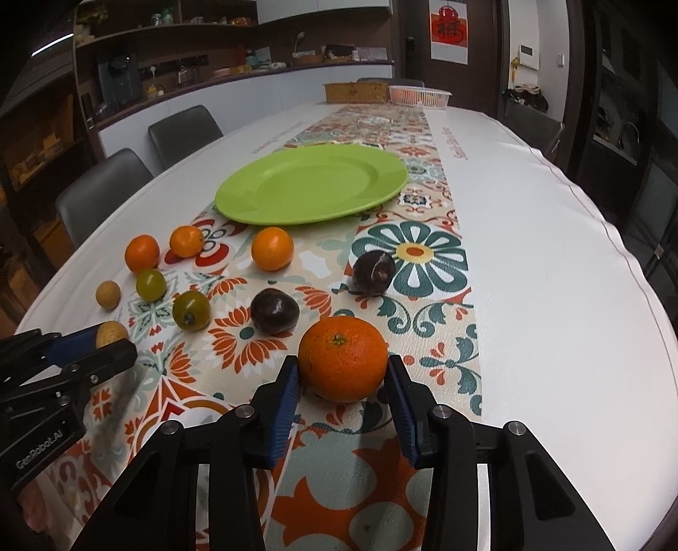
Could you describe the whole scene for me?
A long white-covered table with a colorful patterned runner stretches away from the camera, with an empty green plate and several small fruits on it. In the foreground, a black gripper holds an orange, and part of another gripper holding a small tan round item shows at the left. Gray chairs, shelves and a counter fill the background, along with a dark door with a red and white poster.

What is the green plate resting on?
The table with the patterned runner

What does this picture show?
A robotic gripper holds an orange over a table with a patterned runner, scattered small fruits and a green plate.

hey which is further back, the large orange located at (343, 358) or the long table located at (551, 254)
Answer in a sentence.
Of the large orange located at (343, 358) and the long table located at (551, 254), the one with the larger depth is the long table.

